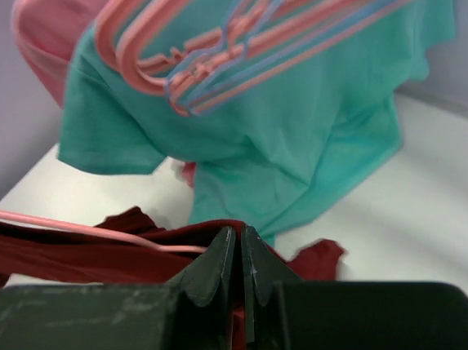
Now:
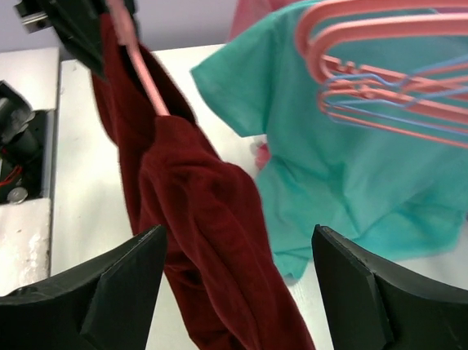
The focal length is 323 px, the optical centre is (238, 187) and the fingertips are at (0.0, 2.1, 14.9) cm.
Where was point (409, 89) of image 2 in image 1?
[233, 38]
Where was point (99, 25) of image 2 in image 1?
out of view
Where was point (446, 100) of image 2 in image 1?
[272, 23]
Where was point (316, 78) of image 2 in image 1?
[153, 89]
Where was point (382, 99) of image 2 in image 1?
[220, 65]
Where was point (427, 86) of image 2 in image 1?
[245, 23]
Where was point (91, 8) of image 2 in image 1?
out of view
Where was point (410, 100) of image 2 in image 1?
[242, 48]
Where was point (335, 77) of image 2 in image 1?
[168, 78]
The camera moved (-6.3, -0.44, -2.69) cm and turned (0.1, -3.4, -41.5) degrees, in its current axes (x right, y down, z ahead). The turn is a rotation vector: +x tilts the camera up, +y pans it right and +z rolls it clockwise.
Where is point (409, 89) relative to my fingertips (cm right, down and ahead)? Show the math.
Same point in image 1: (233, 38)
Lens distortion: small
Without the rotation = (233, 38) rotated by (-0.1, 3.4, 41.5) degrees = (351, 78)
Shift in x = 351 - 409 = -58 px
Pixels from centre = 351 - 238 = 113 px
Depth = (focal length · move right - pixels from centre · move ahead) / shift = (323 · (-6.3) - 113 · (-2.69)) / (-58) = (-2034.9 - (-303.97)) / (-58) = -1730.93 / (-58) = 29.8 cm
Right of the camera ≈ 16.0 cm
Down from the camera ≈ -9.2 cm
Offset = (right, down, depth) - fingertips = (16.0, -9.2, 29.8) - (0.0, 2.1, 14.9) = (16.0, -11.3, 14.9) cm
If I closed now, would that point be between the fingertips? no
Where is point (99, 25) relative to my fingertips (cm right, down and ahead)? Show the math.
Same point in image 1: out of view, so can't triangulate
Depth ≈ 19.3 cm
Right of the camera ≈ -8.4 cm
Down from the camera ≈ -9.8 cm
Offset = (right, down, depth) - fingertips = (-8.4, -9.8, 19.3) - (0.0, 2.1, 14.9) = (-8.4, -11.9, 4.4) cm
If I closed now, would that point be between the fingertips? no
